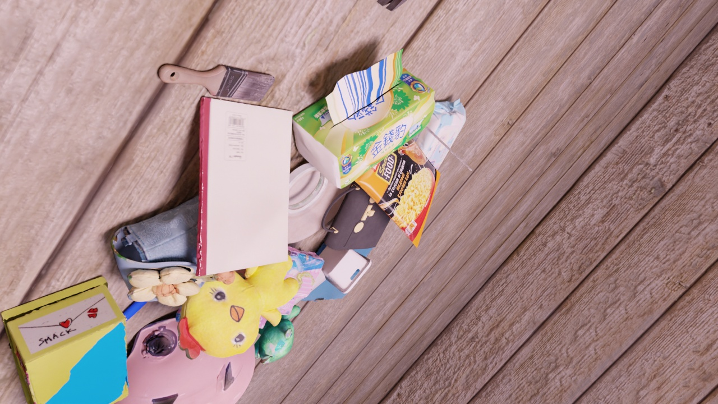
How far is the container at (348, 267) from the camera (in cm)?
100.3
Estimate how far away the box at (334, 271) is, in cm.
115.2
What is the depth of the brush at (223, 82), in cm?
58.3
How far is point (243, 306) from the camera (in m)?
0.71
